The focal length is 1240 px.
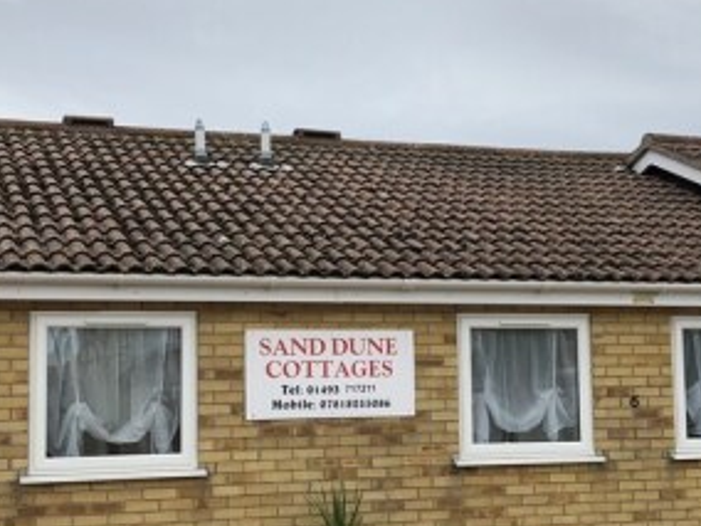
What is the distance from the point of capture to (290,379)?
9.32 meters

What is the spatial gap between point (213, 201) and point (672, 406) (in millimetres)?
4319

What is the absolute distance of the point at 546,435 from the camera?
10119 millimetres

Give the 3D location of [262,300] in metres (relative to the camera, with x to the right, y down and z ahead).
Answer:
(-0.65, 0.28, 9.24)

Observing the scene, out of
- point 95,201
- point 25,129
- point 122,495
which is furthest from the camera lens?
point 25,129

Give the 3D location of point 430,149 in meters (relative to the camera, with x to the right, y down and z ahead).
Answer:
(0.94, -1.32, 14.53)

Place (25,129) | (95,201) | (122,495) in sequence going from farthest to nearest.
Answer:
(25,129) → (95,201) → (122,495)

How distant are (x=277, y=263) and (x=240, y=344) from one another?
670mm

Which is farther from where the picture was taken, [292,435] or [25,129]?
[25,129]

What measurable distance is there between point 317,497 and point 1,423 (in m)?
2.38

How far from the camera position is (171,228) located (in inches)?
389

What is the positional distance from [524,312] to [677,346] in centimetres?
145

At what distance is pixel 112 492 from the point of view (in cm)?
879

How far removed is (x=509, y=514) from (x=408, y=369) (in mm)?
1433

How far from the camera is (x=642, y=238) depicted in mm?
11459

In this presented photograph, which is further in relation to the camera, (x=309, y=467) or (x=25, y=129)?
(x=25, y=129)

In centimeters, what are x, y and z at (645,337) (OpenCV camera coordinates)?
(247, 62, 1039)

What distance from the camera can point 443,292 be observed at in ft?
31.7

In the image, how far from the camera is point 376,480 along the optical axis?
9.48 m

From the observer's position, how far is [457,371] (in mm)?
9811

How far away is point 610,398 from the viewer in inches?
402

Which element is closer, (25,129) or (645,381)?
(645,381)

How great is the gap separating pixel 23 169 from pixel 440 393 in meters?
4.44
